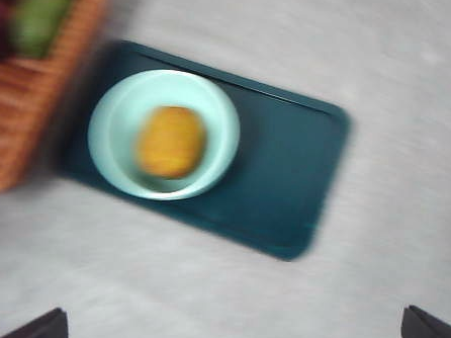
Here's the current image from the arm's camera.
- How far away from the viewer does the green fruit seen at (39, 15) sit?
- The depth is 17.0in.
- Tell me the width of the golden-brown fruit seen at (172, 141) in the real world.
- Approximately 2.3in.
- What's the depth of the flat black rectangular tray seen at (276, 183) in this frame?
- It's about 17.1in away.
